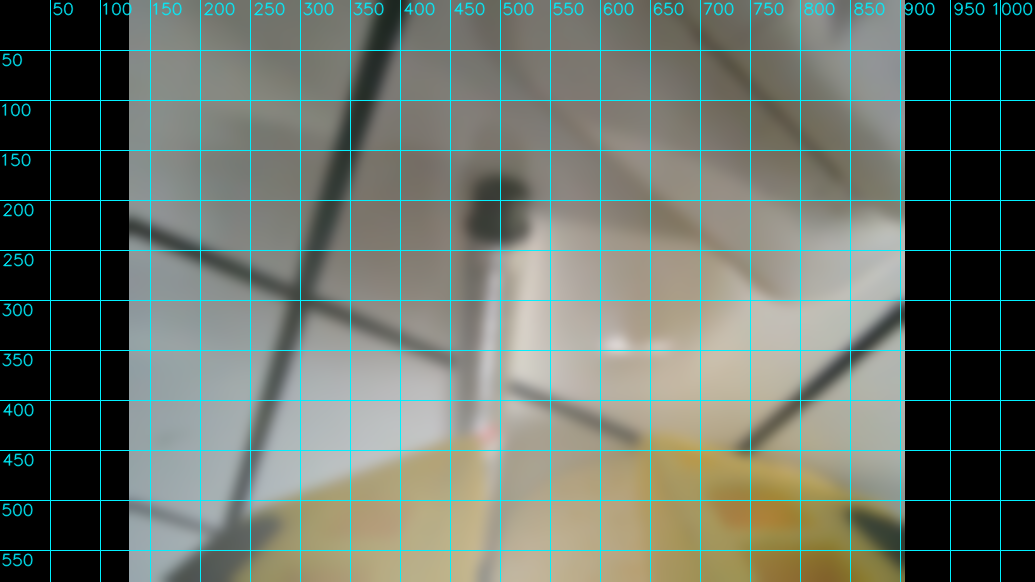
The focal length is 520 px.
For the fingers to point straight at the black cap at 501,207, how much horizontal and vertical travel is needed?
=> You'd go 0.01 m left and 0.05 m up.
